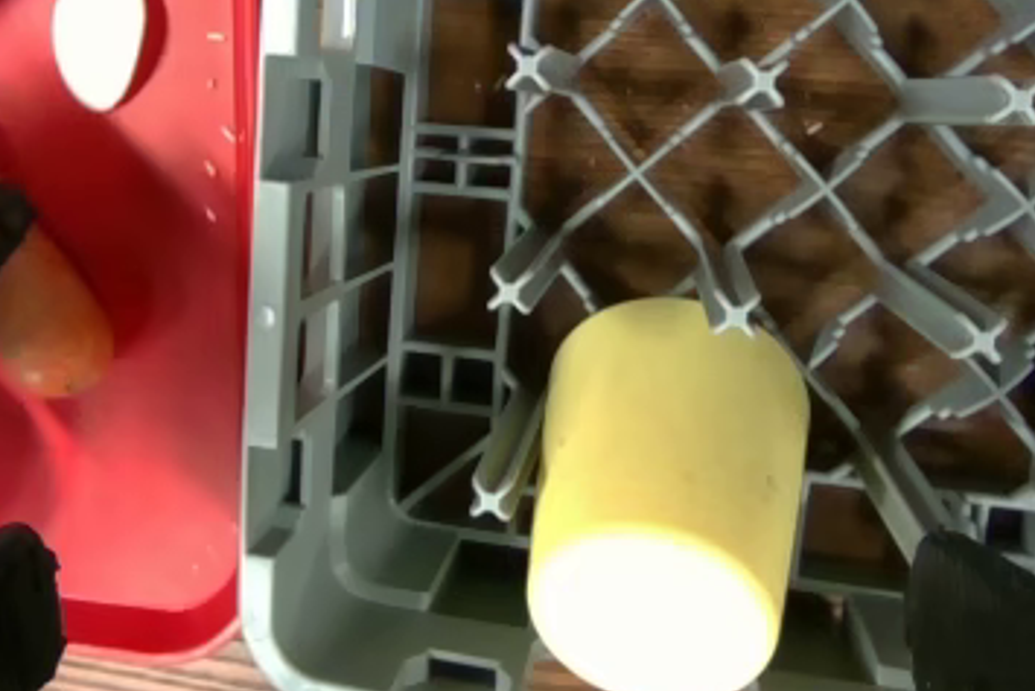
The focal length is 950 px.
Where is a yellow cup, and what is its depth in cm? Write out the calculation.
Pixel: (666, 494)
Edges: (541, 489), (799, 515)
Size in pixels = √((799 - 541)² + (515 - 489)²) = 259 px
Physical size ≈ 6.2 cm
Distance = focal length · physical size / size in pixels = 950 · 6.2 / 259 = 22.7 cm
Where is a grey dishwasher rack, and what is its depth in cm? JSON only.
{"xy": [870, 86], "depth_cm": 28.4}
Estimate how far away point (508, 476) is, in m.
0.235
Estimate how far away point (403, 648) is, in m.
0.256
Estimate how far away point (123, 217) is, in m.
0.337
